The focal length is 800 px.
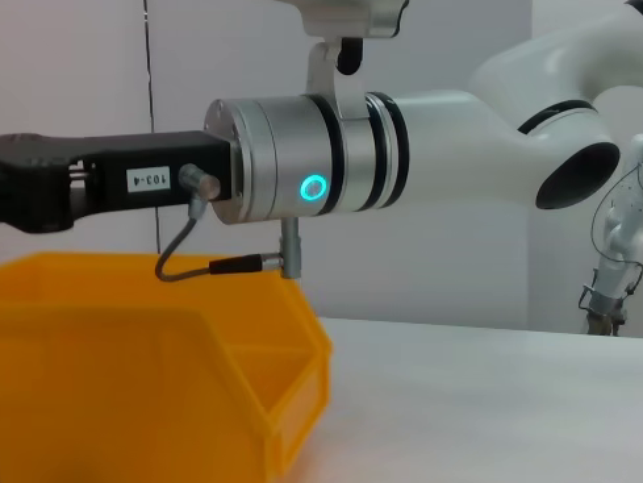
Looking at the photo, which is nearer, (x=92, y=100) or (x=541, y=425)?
(x=541, y=425)

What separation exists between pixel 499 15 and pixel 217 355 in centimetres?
51.2

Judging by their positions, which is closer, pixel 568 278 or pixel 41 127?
pixel 41 127

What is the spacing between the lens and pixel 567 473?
1.595 feet

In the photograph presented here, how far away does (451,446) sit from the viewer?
0.523 m

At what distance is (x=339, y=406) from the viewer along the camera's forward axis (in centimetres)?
59.8

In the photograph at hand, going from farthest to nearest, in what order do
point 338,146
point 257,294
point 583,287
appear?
point 583,287 > point 257,294 > point 338,146

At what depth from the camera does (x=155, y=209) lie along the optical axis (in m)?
0.888

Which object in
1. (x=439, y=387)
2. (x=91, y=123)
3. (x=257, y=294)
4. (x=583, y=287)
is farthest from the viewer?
(x=583, y=287)

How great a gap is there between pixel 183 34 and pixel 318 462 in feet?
1.695

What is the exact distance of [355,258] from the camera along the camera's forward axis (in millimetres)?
848

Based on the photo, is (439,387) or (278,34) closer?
(439,387)

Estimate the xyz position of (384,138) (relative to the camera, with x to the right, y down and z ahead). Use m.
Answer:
(0.032, -0.053, 0.410)

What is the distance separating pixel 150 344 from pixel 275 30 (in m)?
0.495

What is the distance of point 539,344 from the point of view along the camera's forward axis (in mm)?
739

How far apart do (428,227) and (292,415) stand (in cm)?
41.4

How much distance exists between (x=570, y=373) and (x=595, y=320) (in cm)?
139.5

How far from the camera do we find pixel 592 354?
2.311 ft

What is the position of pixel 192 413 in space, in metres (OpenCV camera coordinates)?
(-0.067, 0.089, 0.417)

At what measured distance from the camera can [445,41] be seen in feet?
2.583

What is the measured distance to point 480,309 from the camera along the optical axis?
823mm

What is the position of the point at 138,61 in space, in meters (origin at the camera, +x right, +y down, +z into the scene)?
(-0.192, -0.190, 0.839)

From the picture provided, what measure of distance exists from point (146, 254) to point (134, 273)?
15mm
